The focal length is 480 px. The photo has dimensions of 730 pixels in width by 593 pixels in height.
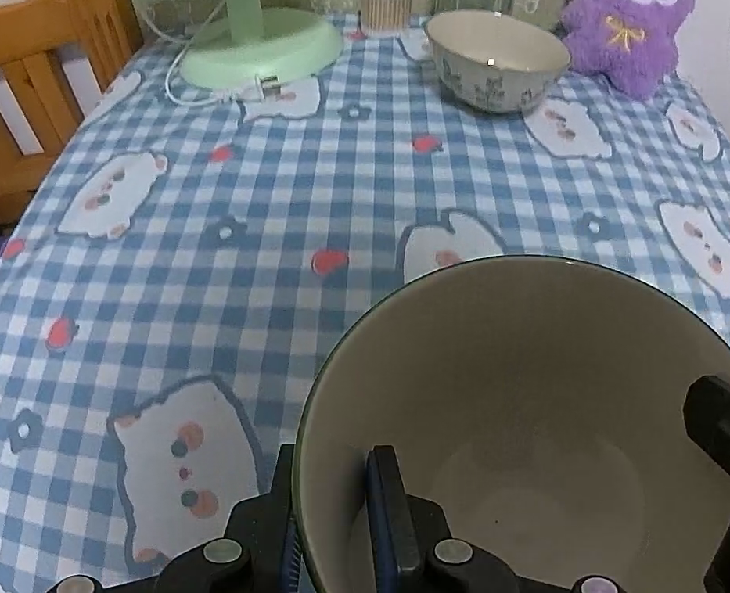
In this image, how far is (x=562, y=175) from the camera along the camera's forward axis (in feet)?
1.182

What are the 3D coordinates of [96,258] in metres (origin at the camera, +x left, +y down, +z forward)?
(0.190, -0.030, 0.304)

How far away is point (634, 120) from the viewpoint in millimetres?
421

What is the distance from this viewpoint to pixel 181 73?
44.7 cm

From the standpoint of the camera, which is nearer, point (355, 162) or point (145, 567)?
point (145, 567)

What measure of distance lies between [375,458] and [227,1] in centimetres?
47.0

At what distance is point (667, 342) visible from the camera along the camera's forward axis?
4.90 inches

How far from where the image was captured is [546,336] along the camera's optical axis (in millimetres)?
143

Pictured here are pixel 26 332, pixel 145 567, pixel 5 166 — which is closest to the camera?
pixel 145 567

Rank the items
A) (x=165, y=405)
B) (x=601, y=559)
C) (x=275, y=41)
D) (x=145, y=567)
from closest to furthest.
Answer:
(x=601, y=559) < (x=145, y=567) < (x=165, y=405) < (x=275, y=41)

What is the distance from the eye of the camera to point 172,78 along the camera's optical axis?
0.443 metres

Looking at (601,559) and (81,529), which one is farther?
(81,529)

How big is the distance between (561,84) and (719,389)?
436 mm

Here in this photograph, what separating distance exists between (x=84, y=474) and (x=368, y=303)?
19.4 cm

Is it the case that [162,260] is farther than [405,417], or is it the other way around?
[162,260]

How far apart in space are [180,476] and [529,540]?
176 mm

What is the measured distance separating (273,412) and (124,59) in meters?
0.539

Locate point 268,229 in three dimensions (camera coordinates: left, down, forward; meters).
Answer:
(0.065, -0.046, 0.319)

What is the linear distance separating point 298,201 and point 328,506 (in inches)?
10.48

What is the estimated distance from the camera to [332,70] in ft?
1.421

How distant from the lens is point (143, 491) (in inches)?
8.59

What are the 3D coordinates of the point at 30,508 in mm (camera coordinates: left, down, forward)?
(189, 118, 204)

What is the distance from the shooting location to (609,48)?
0.419 meters
